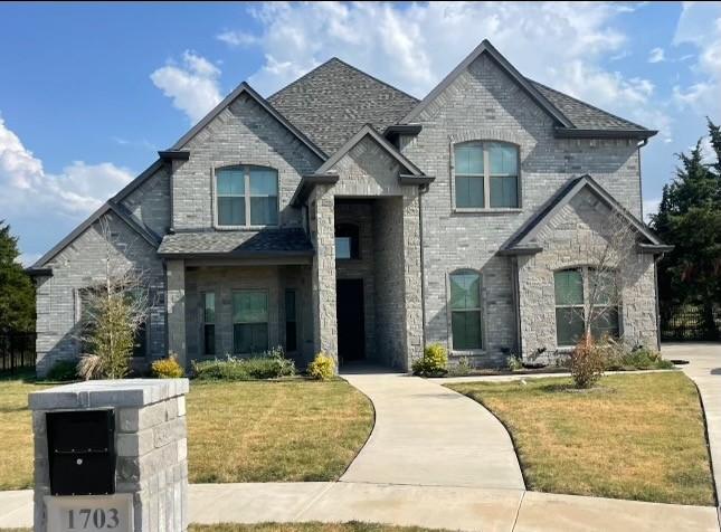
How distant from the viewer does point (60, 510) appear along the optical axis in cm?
493

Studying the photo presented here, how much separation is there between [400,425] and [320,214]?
8474mm

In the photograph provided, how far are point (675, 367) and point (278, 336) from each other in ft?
36.0

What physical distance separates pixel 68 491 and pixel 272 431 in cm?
573

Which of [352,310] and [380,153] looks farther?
[352,310]

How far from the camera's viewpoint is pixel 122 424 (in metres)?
4.91

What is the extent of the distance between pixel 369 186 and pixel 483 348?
568 cm

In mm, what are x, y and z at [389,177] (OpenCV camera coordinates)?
(765, -2341, 18328)

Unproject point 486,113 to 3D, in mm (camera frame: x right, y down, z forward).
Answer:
(3656, -4416, 20141)

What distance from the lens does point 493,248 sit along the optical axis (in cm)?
1995

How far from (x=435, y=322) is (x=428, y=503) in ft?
41.5

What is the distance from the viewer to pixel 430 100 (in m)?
19.9

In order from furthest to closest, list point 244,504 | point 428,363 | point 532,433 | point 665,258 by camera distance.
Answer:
point 665,258 > point 428,363 > point 532,433 > point 244,504

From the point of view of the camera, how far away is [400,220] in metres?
18.7

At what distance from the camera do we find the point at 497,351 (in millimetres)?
19688

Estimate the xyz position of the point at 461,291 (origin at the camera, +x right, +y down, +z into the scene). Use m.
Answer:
(2.86, 0.72, 19.81)

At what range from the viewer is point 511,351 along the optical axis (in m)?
19.6

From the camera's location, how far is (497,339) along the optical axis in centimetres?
1967

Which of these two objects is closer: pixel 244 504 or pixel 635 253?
pixel 244 504

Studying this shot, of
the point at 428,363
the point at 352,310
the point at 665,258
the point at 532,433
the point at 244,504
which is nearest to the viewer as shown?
the point at 244,504

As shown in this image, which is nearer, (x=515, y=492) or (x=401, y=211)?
(x=515, y=492)

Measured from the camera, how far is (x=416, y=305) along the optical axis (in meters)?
18.5

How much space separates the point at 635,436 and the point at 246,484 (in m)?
5.35
